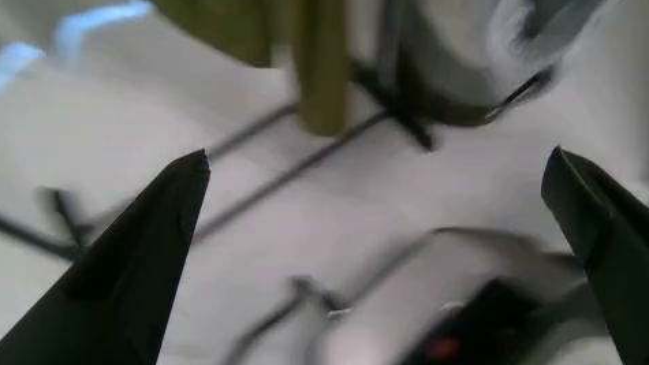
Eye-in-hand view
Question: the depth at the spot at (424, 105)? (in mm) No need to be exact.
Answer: 981

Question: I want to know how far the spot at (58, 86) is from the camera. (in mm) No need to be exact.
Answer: 1076

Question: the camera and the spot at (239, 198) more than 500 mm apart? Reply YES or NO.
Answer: YES

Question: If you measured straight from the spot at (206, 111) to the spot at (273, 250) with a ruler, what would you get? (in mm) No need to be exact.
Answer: 370

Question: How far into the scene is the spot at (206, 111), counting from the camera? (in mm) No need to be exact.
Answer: 1032

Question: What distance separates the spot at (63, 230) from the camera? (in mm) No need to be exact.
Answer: 941

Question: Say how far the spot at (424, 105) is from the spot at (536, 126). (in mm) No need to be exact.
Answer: 258

